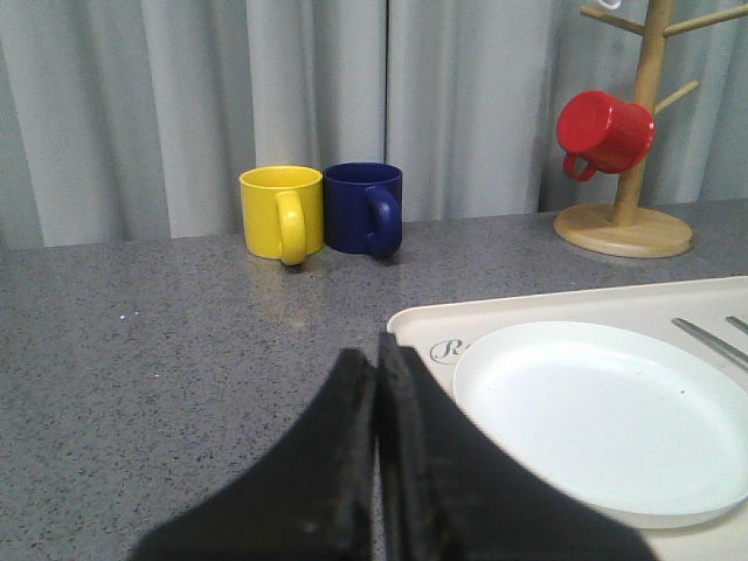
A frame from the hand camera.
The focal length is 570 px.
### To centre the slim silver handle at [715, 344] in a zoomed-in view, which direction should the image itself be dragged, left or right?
left

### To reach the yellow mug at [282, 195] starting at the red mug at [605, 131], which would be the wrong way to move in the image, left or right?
right

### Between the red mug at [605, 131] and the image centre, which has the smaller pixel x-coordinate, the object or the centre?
the centre

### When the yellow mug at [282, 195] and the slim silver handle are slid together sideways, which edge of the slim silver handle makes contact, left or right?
left

